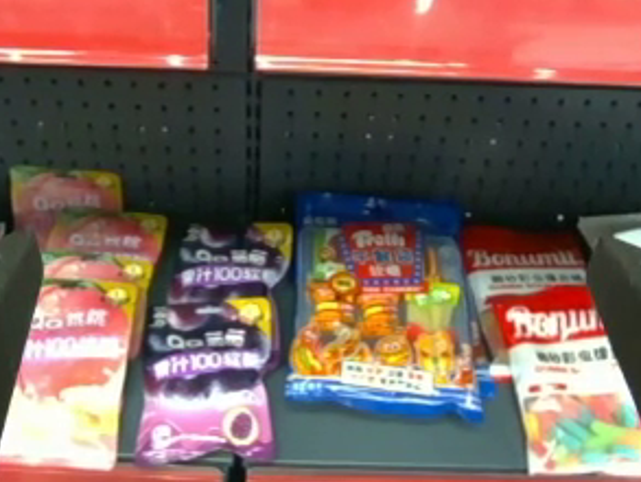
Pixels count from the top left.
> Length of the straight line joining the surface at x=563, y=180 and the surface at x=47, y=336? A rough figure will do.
51 cm.
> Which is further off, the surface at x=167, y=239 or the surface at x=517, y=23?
The surface at x=167, y=239.
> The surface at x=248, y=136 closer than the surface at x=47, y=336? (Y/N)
N.
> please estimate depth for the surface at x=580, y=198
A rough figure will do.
75 cm.
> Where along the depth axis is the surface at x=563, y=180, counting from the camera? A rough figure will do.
74 cm.
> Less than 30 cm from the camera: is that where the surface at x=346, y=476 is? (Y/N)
N.
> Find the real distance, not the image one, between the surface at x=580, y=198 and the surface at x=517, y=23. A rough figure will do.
51 cm.
